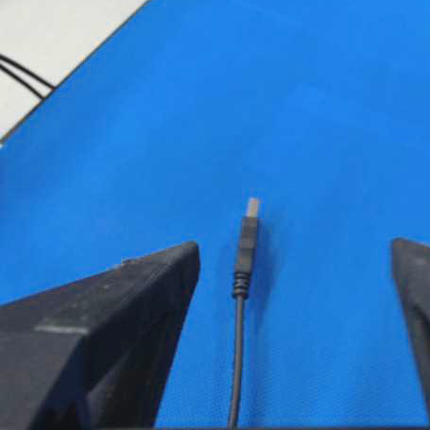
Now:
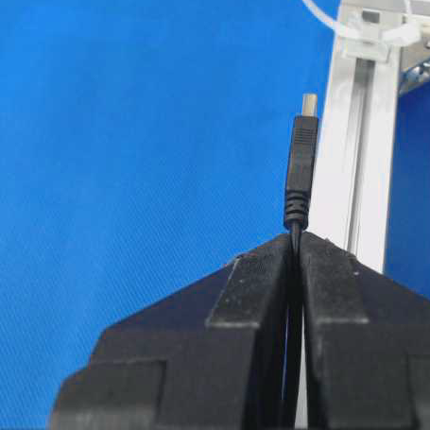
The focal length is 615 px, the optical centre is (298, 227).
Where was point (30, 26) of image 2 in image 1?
[305, 109]
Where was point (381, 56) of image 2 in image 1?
out of view
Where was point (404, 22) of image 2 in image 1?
out of view
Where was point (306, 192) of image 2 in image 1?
moved
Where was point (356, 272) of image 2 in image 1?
on the gripper
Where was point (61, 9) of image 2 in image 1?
[334, 100]
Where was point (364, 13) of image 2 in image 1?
out of view
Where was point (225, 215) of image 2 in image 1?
out of view
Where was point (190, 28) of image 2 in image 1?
out of view
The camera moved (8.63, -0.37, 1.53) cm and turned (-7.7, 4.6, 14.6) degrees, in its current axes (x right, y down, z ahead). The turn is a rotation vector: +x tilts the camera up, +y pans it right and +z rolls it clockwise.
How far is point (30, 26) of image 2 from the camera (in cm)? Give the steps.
In image 1: (305, 109)
Lens distortion: small
With the camera's turn undone = (305, 109) rotated by (7.7, -4.6, -14.6) degrees = (213, 29)
Disparity in x = 213 - 30 = 183 px
Pixels from centre = 213 - 298 = -85 px
Depth = (focal length * move right - pixels from centre * move ahead) / disparity = (615 * 8.63 - (-85) * 1.53) / 183 = (5307.45 - (-130.05)) / 183 = 5437.5 / 183 = 29.7 cm
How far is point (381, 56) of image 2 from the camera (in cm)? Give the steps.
In image 1: out of view, so can't triangulate
Estimated depth ~ 24.7 cm
